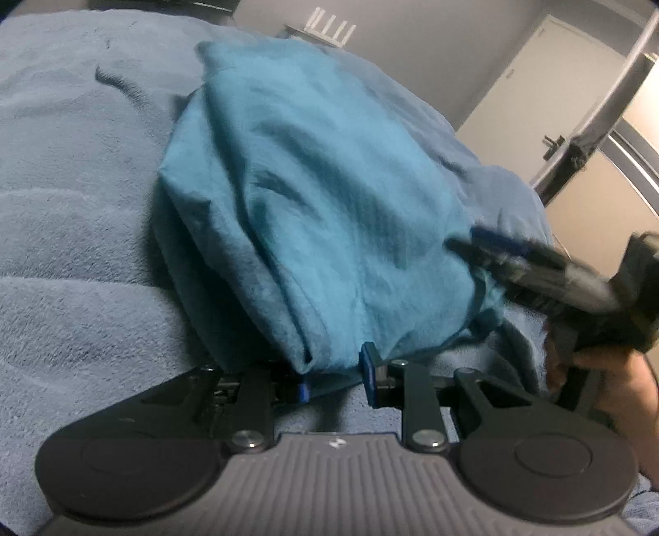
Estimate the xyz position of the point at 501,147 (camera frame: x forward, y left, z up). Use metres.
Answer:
(2.020, -1.313, 0.988)

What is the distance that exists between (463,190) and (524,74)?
7.720 feet

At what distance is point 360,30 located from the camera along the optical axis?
4.989ft

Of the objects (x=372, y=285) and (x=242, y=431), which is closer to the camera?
(x=242, y=431)

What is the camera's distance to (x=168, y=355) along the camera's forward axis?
144mm

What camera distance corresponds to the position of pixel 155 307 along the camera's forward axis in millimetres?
153

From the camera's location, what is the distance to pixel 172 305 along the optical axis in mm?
160

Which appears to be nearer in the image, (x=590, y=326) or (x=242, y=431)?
(x=242, y=431)

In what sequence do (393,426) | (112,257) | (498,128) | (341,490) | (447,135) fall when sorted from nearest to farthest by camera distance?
(341,490)
(112,257)
(393,426)
(447,135)
(498,128)

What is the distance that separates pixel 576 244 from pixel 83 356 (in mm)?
1712

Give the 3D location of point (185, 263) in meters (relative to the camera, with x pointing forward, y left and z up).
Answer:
(0.170, 0.090, 0.005)

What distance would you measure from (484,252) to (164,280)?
22.2cm

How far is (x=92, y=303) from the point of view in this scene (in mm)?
129

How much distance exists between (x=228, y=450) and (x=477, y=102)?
295.9 centimetres

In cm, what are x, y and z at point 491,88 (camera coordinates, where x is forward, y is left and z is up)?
(209.7, -139.0, 162.8)

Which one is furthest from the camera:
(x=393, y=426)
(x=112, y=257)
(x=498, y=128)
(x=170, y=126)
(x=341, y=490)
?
(x=498, y=128)

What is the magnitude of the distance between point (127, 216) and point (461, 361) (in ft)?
0.97

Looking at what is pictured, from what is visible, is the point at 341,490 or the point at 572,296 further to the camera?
the point at 572,296

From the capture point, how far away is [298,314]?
123 mm

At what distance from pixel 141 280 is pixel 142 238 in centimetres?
3.1

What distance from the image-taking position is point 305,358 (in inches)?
4.83

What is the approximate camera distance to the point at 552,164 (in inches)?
51.19

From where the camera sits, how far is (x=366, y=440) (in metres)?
0.06
